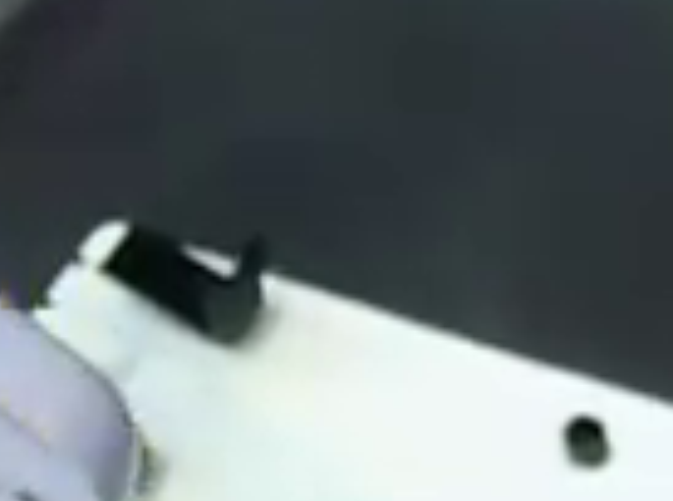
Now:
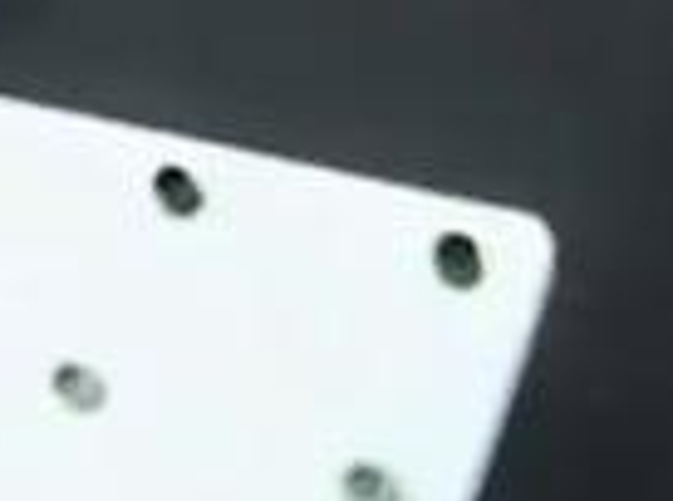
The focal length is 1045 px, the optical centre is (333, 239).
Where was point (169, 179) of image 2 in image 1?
[580, 429]
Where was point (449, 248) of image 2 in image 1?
out of view
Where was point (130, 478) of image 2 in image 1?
out of view
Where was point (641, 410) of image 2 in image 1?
out of view
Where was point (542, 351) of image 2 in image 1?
out of view
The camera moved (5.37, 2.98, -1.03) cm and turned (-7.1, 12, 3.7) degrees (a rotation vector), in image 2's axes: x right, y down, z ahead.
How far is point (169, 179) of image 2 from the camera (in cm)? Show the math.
Same point in image 1: (580, 429)
Lens distortion: too large to triangulate
Depth by eye: about 27.9 cm
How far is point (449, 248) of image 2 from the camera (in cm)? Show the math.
Same point in image 1: out of view, so can't triangulate
Depth by eye: about 24.9 cm
